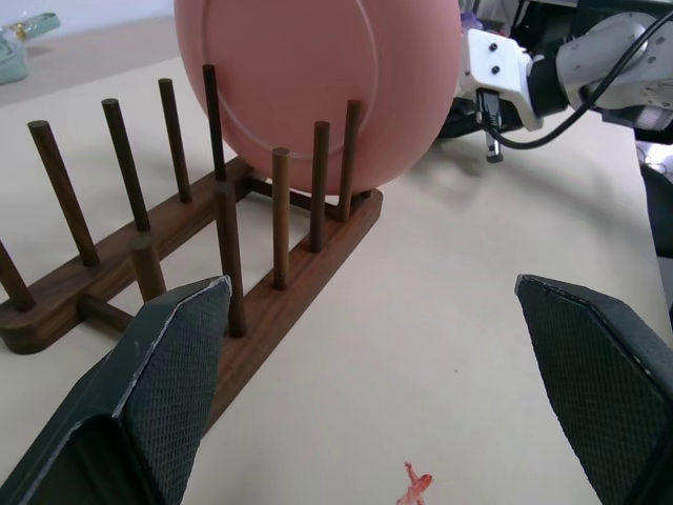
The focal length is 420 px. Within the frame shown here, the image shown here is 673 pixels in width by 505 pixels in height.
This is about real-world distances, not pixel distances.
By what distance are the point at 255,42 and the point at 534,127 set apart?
25.9 centimetres

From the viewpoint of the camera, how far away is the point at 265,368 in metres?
0.20

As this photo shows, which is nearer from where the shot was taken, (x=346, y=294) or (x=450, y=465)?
(x=450, y=465)

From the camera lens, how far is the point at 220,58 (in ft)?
0.85

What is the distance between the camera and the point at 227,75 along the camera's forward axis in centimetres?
26.4

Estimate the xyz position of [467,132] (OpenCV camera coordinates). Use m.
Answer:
(0.124, -0.117, 0.395)

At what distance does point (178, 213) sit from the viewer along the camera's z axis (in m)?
0.27

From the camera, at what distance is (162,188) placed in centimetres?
31.7

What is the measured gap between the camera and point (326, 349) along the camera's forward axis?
21.4 cm

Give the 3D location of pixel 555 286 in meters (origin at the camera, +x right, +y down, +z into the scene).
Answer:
(0.046, 0.007, 0.087)

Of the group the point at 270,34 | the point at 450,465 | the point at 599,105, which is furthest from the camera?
the point at 599,105

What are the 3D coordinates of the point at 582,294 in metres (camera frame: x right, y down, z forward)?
(0.048, 0.008, 0.080)

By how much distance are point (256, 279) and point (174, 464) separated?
0.18 m

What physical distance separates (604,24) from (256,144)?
289mm

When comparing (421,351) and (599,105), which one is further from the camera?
(599,105)

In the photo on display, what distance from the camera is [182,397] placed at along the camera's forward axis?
0.07 metres

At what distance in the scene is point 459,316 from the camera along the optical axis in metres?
0.24

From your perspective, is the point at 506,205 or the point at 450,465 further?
the point at 506,205

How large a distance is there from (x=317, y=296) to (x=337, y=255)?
1.16 inches

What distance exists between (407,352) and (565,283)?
13.4 cm

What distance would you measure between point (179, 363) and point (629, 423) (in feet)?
0.24

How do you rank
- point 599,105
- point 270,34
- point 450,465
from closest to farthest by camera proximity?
1. point 450,465
2. point 270,34
3. point 599,105

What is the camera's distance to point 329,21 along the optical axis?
214mm
